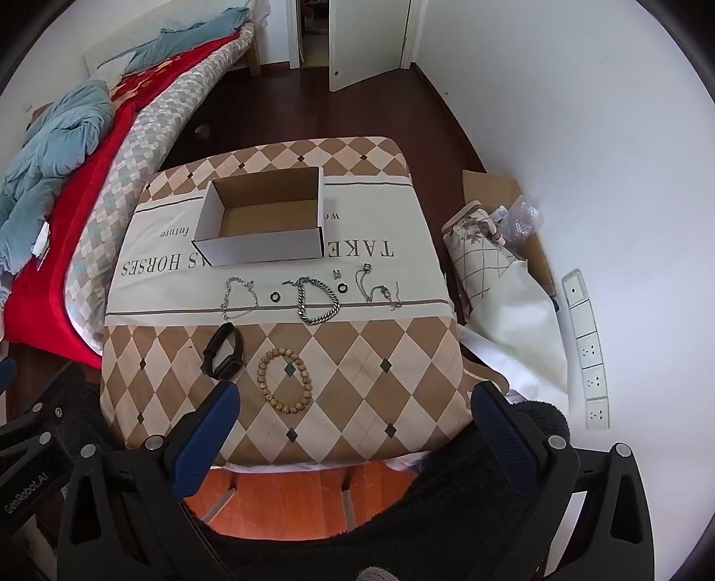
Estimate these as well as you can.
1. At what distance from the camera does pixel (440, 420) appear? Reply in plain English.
Looking through the camera, pixel (440, 420) is about 12.5 in away.
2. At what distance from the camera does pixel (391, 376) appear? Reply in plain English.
Looking through the camera, pixel (391, 376) is about 13.3 in away.
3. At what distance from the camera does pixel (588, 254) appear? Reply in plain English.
Looking through the camera, pixel (588, 254) is about 21.0 in away.
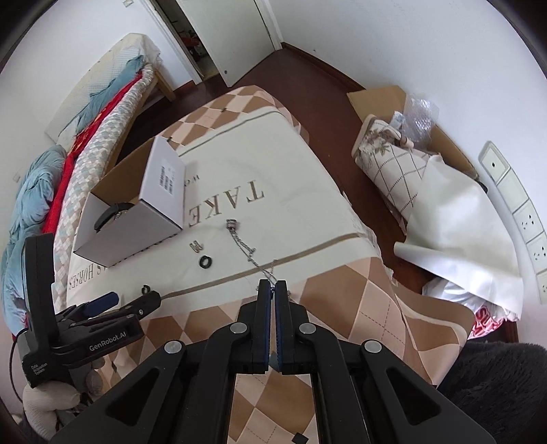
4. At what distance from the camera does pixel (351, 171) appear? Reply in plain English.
Looking through the camera, pixel (351, 171) is about 28.3 in away.
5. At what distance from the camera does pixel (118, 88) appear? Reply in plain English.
Looking through the camera, pixel (118, 88) is about 40.2 in away.
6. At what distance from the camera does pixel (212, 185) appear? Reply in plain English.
Looking through the camera, pixel (212, 185) is about 9.8 in away.
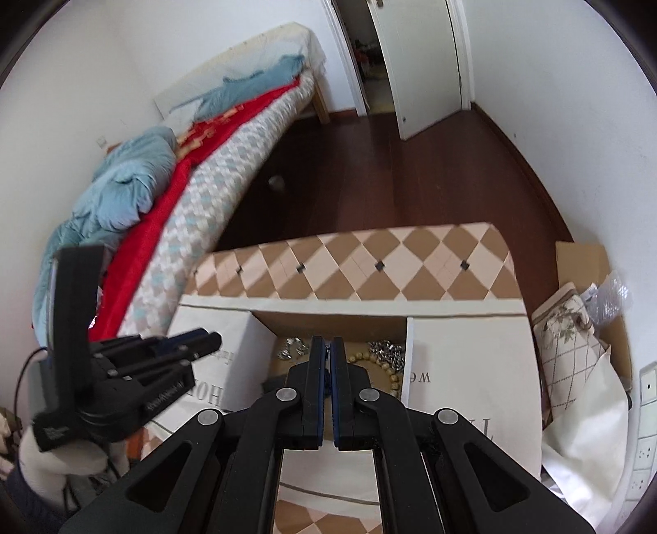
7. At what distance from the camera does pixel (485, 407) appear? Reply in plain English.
Looking through the camera, pixel (485, 407) is about 8.2 in away.
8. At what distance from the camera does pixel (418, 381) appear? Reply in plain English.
Looking through the camera, pixel (418, 381) is about 9.9 in away.
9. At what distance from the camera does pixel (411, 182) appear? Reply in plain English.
Looking through the camera, pixel (411, 182) is about 43.3 in away.
